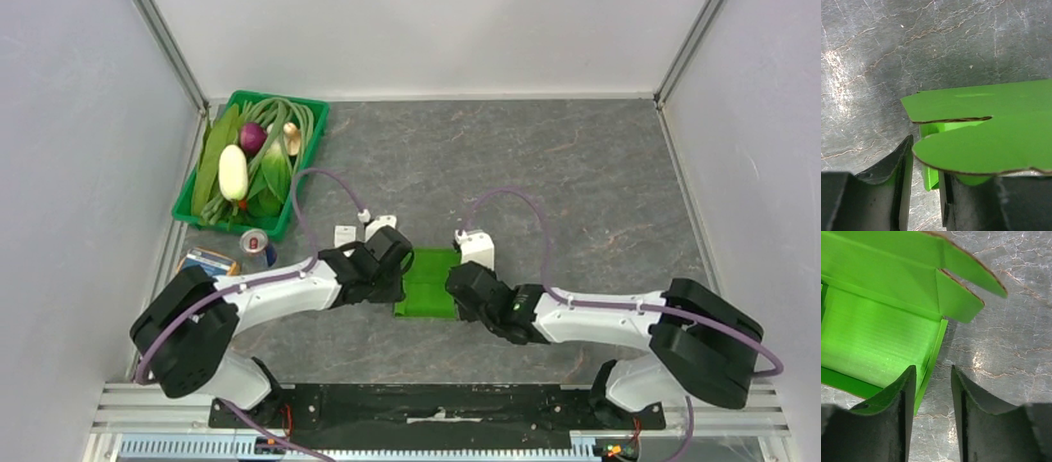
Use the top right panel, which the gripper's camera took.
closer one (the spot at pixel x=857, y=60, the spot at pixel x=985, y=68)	the spot at pixel x=857, y=60
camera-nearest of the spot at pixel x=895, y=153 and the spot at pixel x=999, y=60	the spot at pixel x=895, y=153
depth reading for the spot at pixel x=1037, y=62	0.17 m
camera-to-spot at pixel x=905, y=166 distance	0.09 m
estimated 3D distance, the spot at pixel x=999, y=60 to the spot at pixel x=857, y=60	0.11 m
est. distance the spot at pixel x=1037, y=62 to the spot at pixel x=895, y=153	0.15 m
